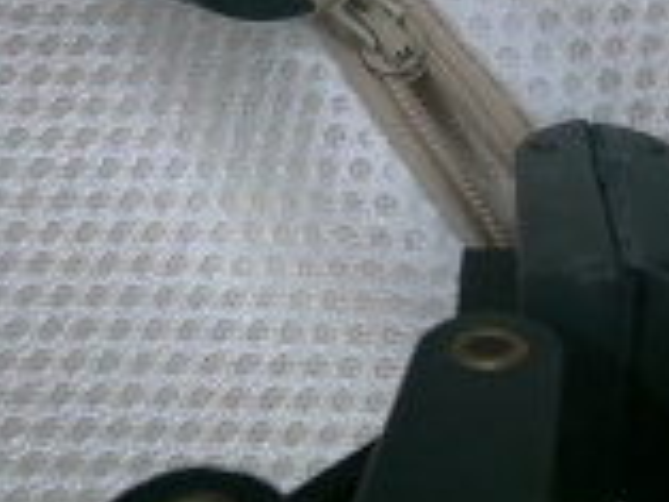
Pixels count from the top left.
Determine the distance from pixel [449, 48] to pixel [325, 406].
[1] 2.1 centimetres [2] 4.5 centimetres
2

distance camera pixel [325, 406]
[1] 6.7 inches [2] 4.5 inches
2

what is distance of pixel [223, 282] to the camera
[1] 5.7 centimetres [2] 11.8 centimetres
2

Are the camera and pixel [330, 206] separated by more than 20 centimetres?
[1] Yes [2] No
2

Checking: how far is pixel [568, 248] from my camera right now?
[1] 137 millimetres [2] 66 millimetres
2

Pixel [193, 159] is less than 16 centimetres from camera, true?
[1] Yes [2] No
1

